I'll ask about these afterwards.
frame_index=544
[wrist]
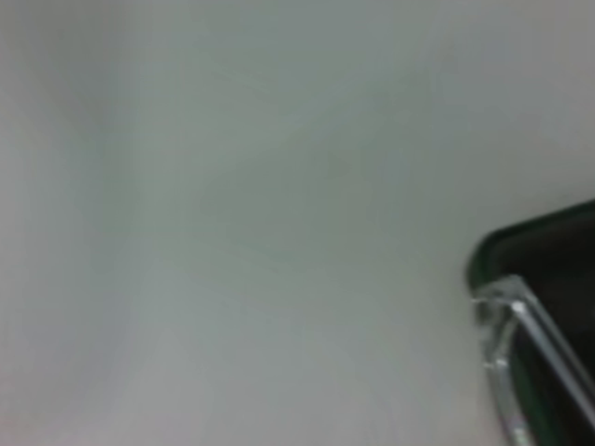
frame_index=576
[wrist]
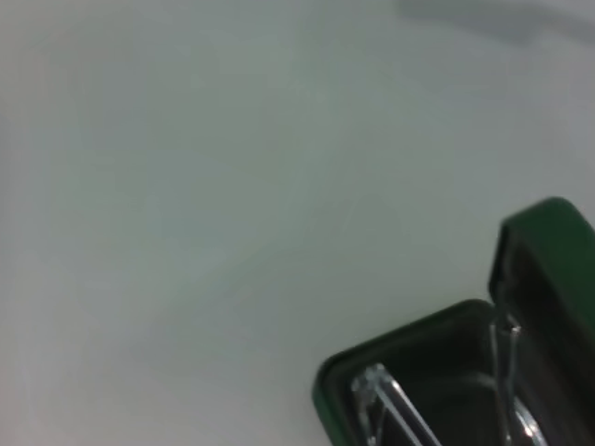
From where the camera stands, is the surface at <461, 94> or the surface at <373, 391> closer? Between the surface at <461, 94> and the surface at <373, 391>, the lens is nearest to the surface at <373, 391>.
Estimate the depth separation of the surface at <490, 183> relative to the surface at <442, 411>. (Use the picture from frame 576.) With the surface at <442, 411> set to zero depth, the surface at <490, 183> sits at 62 millimetres.
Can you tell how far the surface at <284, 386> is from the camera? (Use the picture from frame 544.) By my estimate, the surface at <284, 386> is 219 millimetres from the camera.
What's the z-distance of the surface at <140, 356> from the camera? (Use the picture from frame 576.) The distance between the camera and the surface at <140, 356> comes out to 258 millimetres.
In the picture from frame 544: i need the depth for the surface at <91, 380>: The distance from the camera to the surface at <91, 380> is 220 millimetres.
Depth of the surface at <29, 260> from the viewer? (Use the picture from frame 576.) From the lens, the surface at <29, 260> is about 270 millimetres away.
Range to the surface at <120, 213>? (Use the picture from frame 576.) The depth of the surface at <120, 213> is 281 millimetres.
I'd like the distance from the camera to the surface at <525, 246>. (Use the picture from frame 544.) The surface at <525, 246> is at a depth of 211 millimetres.
